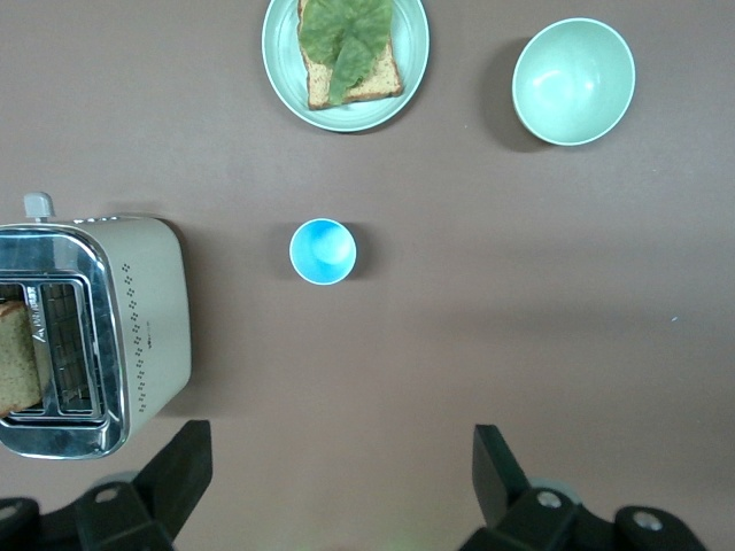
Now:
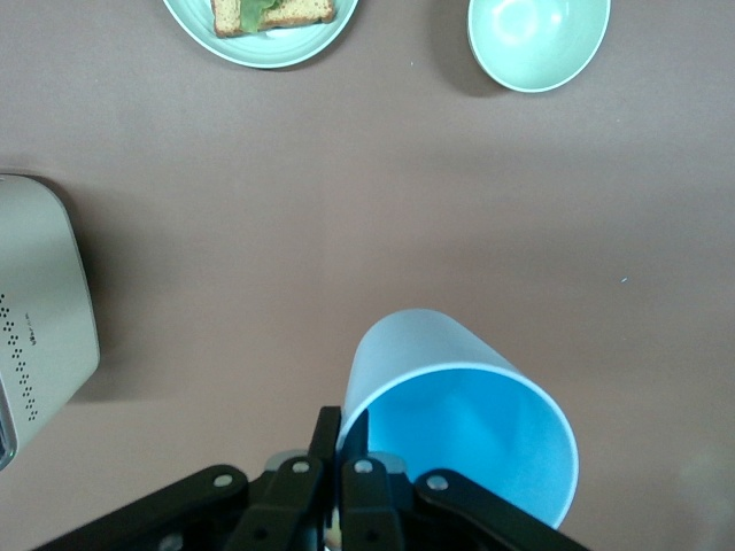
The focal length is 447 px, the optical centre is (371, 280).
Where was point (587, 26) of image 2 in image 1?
[617, 91]
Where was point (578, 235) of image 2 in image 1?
[623, 274]
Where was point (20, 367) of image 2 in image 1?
[139, 364]
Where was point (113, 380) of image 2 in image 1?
[198, 396]
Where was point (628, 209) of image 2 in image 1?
[672, 250]
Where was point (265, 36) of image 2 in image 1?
[347, 108]
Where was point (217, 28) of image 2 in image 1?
[310, 102]
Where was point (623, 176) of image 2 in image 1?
[663, 219]
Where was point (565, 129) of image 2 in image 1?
[604, 178]
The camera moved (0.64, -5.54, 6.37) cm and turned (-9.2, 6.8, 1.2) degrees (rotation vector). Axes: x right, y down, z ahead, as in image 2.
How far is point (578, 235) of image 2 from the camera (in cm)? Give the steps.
Match in image 1: (623, 274)
Lens distortion: small
Without the rotation = (623, 274) rotated by (9.2, -6.8, -1.2) degrees = (559, 199)
Shift in y = 199 - 235 = -36 px
Pixels from centre = 199 - 280 = -81 px
Depth = (focal length · move down - pixels from centre · move ahead) / shift = (447 · (-5.54) - (-81) · 6.37) / (-36) = (-2476.38 - (-515.97)) / (-36) = -1960.41 / (-36) = 54.5 cm
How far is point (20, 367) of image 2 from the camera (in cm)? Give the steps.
Match in image 1: (139, 364)
Lens distortion: small
Without the rotation = (139, 364) rotated by (9.2, -6.8, -1.2) degrees = (73, 300)
Shift in y = 300 - 367 = -67 px
Pixels from centre = 300 - 280 = 20 px
Depth = (focal length · move down - pixels from centre · move ahead) / shift = (447 · (-5.54) - 20 · 6.37) / (-67) = (-2476.38 - 127.4) / (-67) = -2603.78 / (-67) = 38.9 cm
